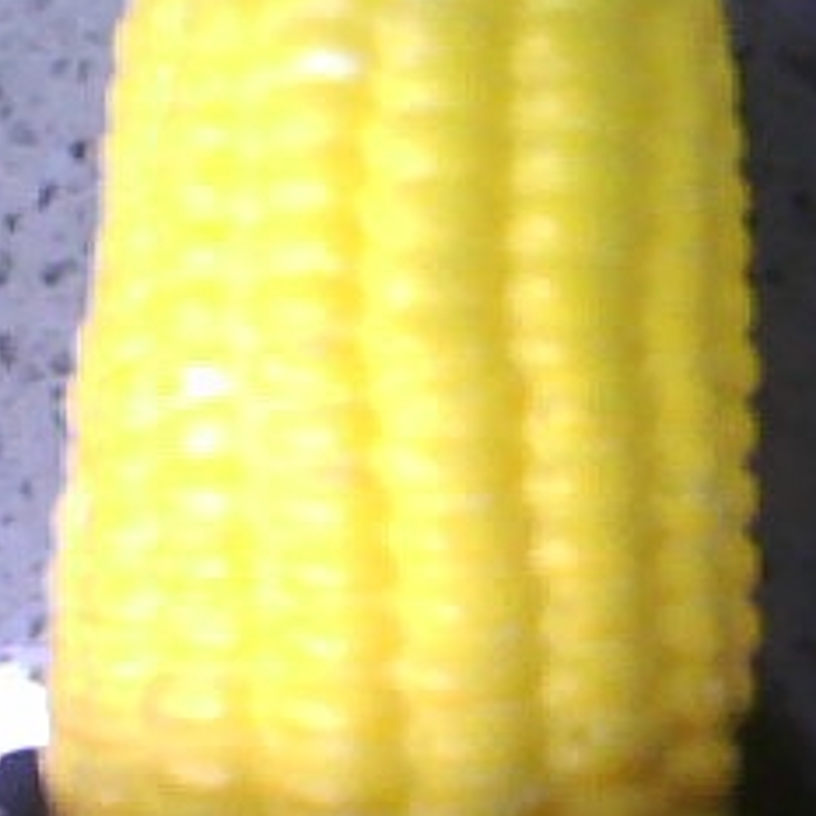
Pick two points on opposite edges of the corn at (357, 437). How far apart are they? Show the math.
True size ≈ 4.2 cm
Opposite edges: (75, 437), (751, 437)
Size in pixels = 751 - 75 = 676 px
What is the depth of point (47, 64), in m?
0.155
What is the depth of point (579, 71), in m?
0.101
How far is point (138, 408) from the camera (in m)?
0.102
